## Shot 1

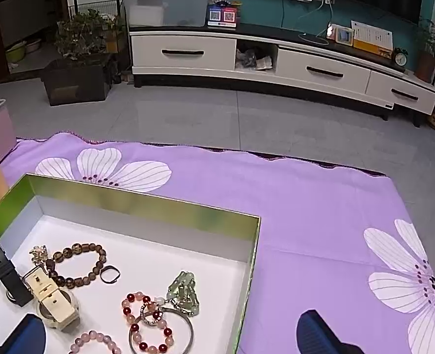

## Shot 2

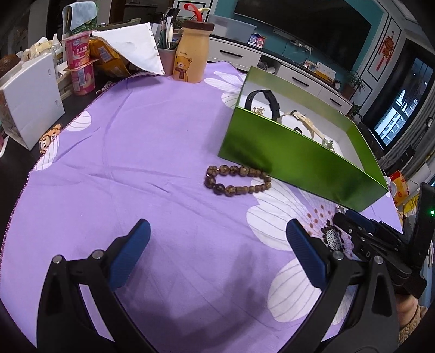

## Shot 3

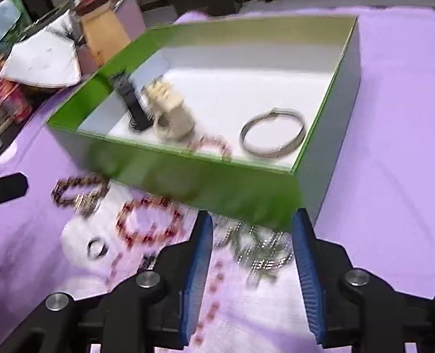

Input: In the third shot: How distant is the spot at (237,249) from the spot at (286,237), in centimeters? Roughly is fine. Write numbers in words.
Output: four centimetres
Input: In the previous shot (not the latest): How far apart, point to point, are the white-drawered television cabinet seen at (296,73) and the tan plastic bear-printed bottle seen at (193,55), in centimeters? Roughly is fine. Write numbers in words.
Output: one hundred seventy-four centimetres
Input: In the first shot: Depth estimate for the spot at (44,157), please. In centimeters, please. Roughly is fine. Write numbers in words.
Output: forty-six centimetres
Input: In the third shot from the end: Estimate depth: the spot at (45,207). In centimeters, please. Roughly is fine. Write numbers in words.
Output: thirty-four centimetres
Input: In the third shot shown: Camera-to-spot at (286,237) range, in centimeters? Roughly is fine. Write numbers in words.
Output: twenty-two centimetres
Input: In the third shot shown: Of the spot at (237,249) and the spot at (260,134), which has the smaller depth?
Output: the spot at (237,249)
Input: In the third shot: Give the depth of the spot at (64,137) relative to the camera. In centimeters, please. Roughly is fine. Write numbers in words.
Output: twenty-nine centimetres
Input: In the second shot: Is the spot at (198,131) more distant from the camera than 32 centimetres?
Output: no
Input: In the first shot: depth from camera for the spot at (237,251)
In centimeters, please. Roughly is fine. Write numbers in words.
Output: thirty-one centimetres
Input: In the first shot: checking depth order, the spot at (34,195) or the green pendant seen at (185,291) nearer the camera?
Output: the green pendant seen at (185,291)
